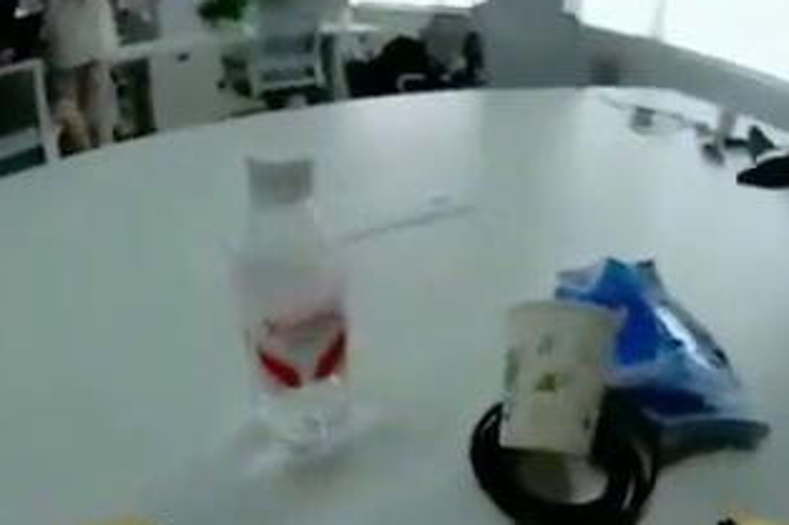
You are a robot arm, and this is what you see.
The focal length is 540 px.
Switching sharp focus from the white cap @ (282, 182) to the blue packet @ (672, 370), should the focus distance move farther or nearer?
Farther
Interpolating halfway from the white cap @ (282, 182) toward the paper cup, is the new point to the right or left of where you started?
Right
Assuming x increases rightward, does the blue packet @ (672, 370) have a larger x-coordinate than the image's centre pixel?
Yes
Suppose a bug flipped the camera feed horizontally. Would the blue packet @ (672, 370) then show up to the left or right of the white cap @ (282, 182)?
Left
